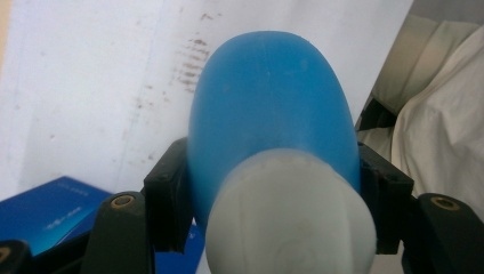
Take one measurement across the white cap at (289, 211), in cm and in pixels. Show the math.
Physical size ≈ 3.8 cm
Opposite edges: (211, 211), (368, 211)
Apparent size = 368 - 211 = 157 px
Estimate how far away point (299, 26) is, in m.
0.319
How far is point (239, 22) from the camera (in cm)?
32.3
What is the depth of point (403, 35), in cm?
42.3
